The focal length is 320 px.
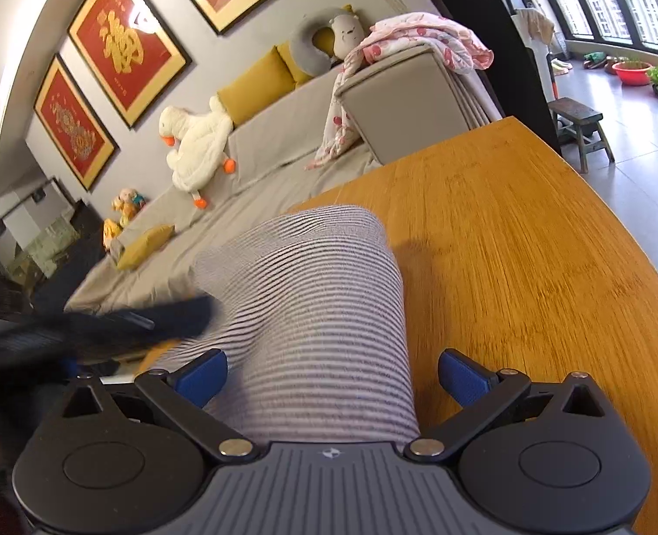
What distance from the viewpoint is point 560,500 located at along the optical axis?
0.033m

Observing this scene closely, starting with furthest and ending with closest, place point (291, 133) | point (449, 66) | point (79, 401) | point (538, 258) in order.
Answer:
point (291, 133)
point (449, 66)
point (538, 258)
point (79, 401)

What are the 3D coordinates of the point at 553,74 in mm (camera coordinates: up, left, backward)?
(910, -1040, -1041)

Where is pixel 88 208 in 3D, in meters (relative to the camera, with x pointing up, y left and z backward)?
(0.538, 2.109, -2.248)

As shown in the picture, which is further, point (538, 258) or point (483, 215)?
point (483, 215)

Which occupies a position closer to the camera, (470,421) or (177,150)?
(470,421)

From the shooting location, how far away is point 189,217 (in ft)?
5.635

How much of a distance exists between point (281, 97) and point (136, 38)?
108.3 centimetres

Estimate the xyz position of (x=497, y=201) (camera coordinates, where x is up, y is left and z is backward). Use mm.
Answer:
(52, -132, -229)

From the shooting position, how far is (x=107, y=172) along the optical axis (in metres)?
1.971

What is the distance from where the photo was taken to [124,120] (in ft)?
5.478

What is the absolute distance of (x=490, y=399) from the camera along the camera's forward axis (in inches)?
2.83

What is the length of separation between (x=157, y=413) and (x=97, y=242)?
2.863 m

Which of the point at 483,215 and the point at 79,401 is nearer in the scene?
the point at 79,401

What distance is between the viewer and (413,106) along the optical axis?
1.974ft

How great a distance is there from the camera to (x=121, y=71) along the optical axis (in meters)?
1.437

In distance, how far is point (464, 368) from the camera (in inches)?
4.00

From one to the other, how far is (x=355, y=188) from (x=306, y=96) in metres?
0.995

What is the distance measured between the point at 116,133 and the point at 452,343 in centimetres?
240.8

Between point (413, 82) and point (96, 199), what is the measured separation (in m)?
2.667

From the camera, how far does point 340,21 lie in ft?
3.266

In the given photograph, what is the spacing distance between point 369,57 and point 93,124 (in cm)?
215.9

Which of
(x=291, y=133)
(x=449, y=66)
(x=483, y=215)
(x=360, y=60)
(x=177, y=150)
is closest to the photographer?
(x=483, y=215)
